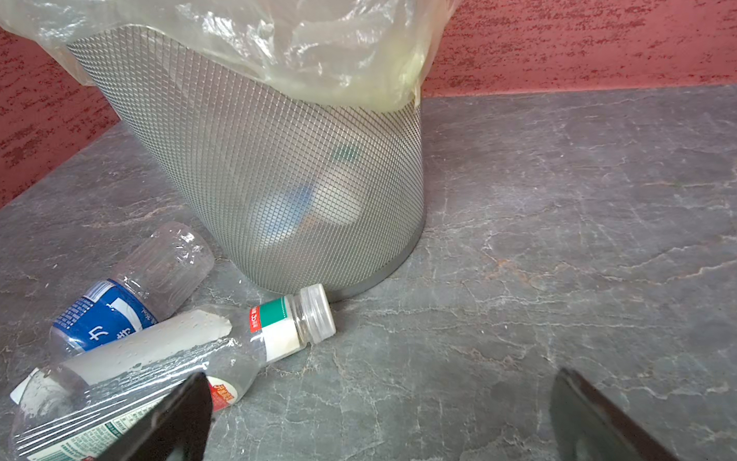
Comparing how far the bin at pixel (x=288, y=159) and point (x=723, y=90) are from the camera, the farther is point (x=723, y=90).
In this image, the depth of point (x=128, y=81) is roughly 17.9 centimeters.
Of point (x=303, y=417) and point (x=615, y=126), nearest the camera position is point (x=303, y=417).
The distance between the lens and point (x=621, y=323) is 26.2 centimeters.
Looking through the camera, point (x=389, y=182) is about 27.4 centimeters away.
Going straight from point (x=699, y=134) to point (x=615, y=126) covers 7.9 centimeters.
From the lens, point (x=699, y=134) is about 36.5 centimeters away.
